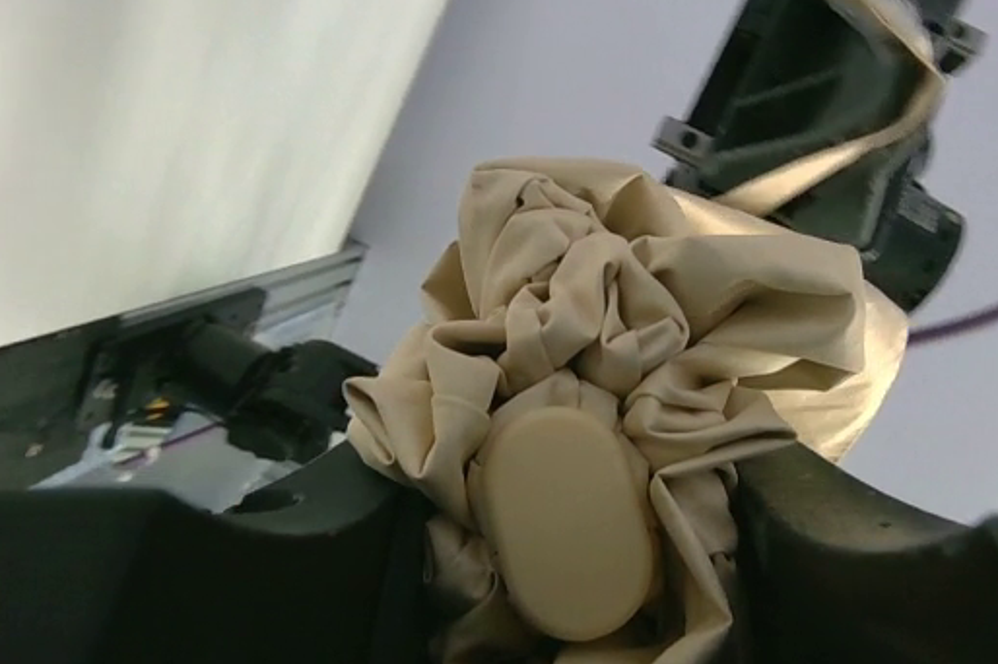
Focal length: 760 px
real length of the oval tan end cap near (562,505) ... 1in.
